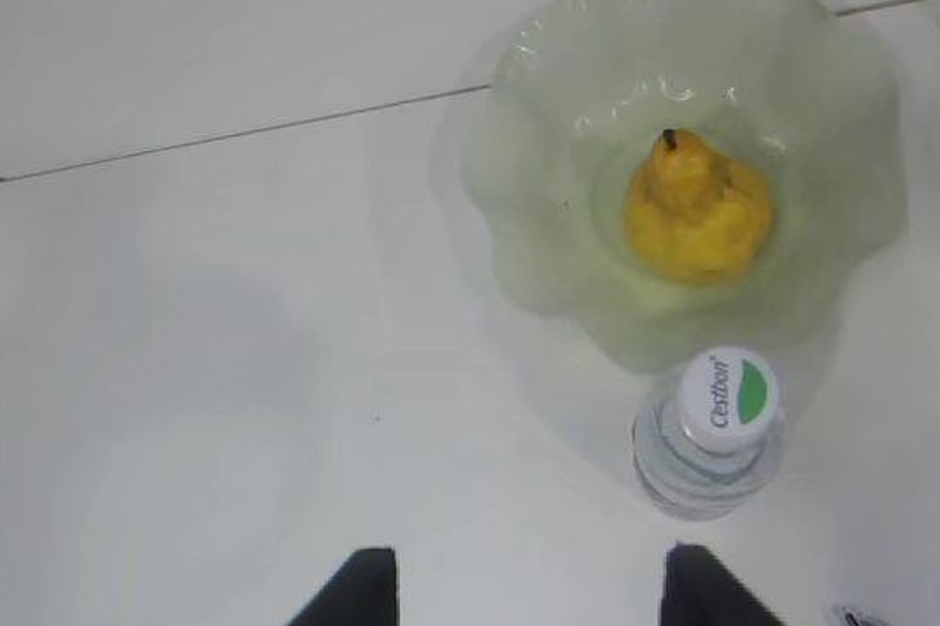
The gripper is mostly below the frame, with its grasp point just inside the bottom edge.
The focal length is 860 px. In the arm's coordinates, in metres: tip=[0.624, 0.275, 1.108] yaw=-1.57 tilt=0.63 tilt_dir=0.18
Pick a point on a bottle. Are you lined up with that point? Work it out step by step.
Bottle: at (707, 432)
Spot straight below the gripper: (601, 604)
Gap right in the image ≈ 0.040 m
Gap up in the image ≈ 0.054 m
Image right, in the arm's axes = (cos(yaw), sin(yaw)) = (cos(-1.57), sin(-1.57)) = (0.001, -1.000)
Image up, in the arm's axes = (-sin(yaw), cos(yaw)) = (1.000, 0.001)
Move = gap right × image right + gap up × image up = 0.040 × (0.001, -1.000) + 0.054 × (1.000, 0.001) = (0.054, -0.040) m
Target = tip + move = (0.624, 0.275) + (0.054, -0.040) = (0.678, 0.235) m
Distance to move = √(0.054² + (-0.040)²) = 0.067 m
Lined up (within 0.02 m)? 0.067 ≥ 0.02, so no
